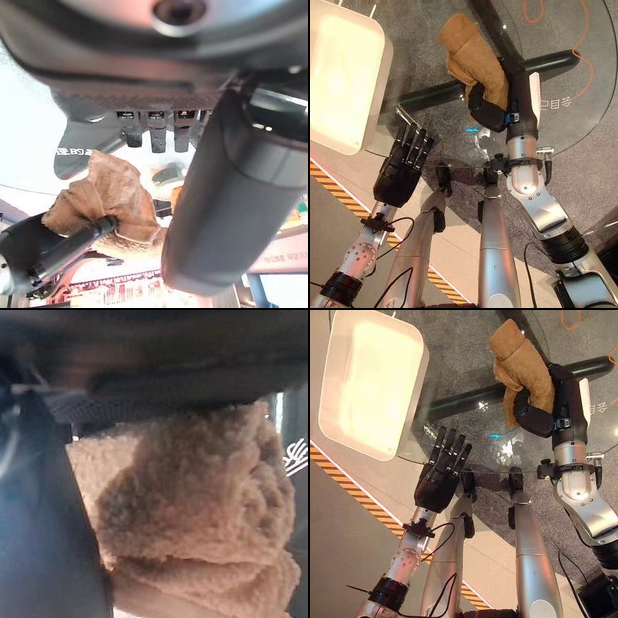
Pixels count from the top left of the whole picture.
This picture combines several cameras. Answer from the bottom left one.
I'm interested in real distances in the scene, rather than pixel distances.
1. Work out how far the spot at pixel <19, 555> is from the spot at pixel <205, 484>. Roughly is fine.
5 centimeters.
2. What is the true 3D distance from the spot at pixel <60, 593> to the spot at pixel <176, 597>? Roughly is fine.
3 centimeters.
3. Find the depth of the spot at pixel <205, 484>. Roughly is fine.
8 centimeters.
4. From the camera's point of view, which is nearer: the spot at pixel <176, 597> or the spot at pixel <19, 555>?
The spot at pixel <19, 555>.
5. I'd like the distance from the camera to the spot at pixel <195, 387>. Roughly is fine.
7 centimeters.
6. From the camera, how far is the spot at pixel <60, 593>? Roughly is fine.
7 centimeters.
